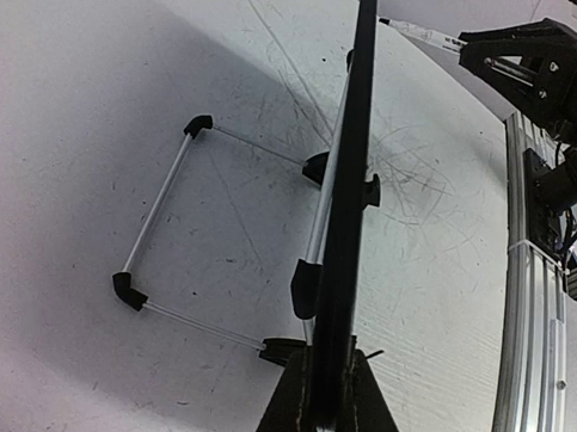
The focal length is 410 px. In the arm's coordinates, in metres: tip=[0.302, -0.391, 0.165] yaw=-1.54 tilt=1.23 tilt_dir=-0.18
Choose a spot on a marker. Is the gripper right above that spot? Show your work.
Marker: at (434, 38)
Going straight down, the gripper lands at: (190, 404)
Error right in the picture ≈ 0.074 m
Error up in the picture ≈ 0.203 m
Picture right, in the arm's axes = (cos(yaw), sin(yaw)) = (cos(-1.54), sin(-1.54)) = (0.031, -1.000)
Picture up, in the arm's axes = (-sin(yaw), cos(yaw)) = (1.000, 0.031)
Move = error right × picture right + error up × picture up = 0.074 × (0.031, -1.000) + 0.203 × (1.000, 0.031) = (0.205, -0.068) m
Target = tip + move = (0.302, -0.391) + (0.205, -0.068) = (0.507, -0.459) m
Distance to move = √(0.205² + (-0.068)²) = 0.216 m
Lined up (within 0.02 m)? 0.216 ≥ 0.02, so no
